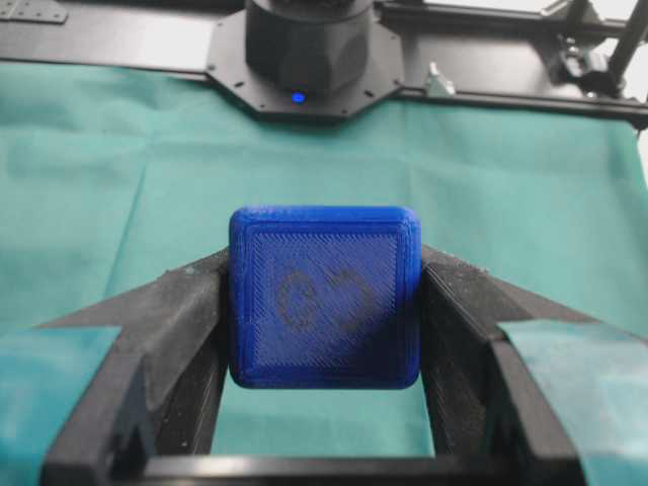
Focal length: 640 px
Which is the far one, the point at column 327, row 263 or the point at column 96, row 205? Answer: The point at column 96, row 205
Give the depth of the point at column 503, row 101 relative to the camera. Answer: 647 millimeters
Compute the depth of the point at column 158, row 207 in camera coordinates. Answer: 538 millimeters
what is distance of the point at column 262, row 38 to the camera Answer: 604 millimeters
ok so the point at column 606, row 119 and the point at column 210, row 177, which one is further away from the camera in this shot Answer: The point at column 606, row 119
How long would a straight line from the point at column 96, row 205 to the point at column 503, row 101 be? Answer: 403 millimeters
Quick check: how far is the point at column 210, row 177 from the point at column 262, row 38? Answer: 147 millimeters
